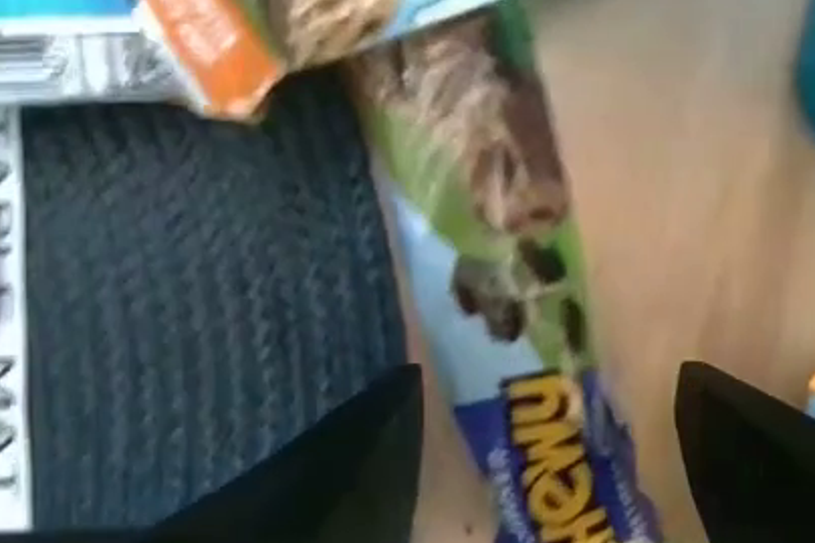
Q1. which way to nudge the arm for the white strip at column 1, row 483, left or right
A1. Left.

